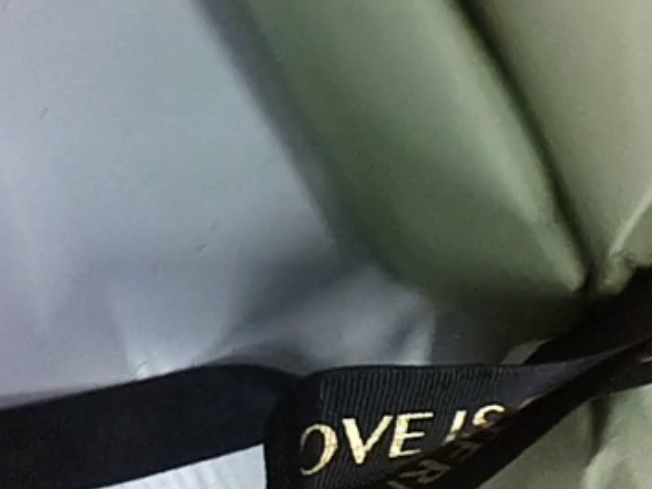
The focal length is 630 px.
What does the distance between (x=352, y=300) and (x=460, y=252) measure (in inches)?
1.52

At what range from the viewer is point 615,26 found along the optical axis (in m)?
0.114

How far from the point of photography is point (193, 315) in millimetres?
153

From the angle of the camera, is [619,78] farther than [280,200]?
No

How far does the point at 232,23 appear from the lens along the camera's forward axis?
157 millimetres

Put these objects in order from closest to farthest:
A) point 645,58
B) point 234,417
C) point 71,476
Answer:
point 645,58, point 71,476, point 234,417

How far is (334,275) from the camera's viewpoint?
0.569 ft

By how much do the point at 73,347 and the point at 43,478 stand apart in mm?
33

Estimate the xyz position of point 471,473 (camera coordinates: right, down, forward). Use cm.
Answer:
(2.7, 4.2, 11.0)

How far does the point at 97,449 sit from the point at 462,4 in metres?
0.131

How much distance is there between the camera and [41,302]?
0.133m

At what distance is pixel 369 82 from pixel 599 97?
49mm

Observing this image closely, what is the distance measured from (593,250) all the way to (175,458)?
0.365 ft

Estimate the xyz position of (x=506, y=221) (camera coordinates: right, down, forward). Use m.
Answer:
(0.040, -0.005, 0.137)

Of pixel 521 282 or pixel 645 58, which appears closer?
pixel 645 58

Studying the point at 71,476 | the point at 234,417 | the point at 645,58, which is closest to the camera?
the point at 645,58

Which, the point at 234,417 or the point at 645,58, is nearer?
the point at 645,58

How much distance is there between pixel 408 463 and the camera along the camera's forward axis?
0.109m

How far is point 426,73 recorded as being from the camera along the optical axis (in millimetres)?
123

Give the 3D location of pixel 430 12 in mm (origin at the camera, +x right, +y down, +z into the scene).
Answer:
(21, -45, 116)

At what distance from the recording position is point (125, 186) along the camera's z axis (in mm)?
143

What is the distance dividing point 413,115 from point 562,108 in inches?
1.27

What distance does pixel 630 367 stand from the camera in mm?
141
